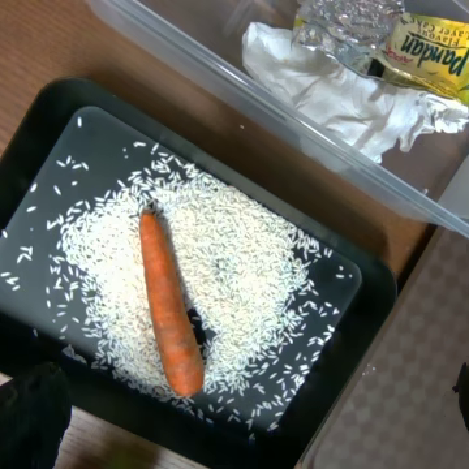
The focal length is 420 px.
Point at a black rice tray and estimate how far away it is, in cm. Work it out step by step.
Location: (7, 300)
Endpoints: (90, 410), (232, 171)
Apparent span = sqrt((232 - 90)^2 + (410 - 171)^2) = 278 px
Physical span: about 19.2 cm
Depth = focal length * physical span / apparent span = 420 * 19.2 / 278 = 29.0 cm
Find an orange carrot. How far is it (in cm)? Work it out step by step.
Location: (181, 357)
Endpoints: (141, 217), (191, 393)
Apparent span = sqrt((191 - 141)^2 + (393 - 217)^2) = 183 px
Physical span: about 12.9 cm
Depth = focal length * physical span / apparent span = 420 * 12.9 / 183 = 29.6 cm
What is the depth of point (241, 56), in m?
0.304
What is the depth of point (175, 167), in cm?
30.4
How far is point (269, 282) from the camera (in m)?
0.324
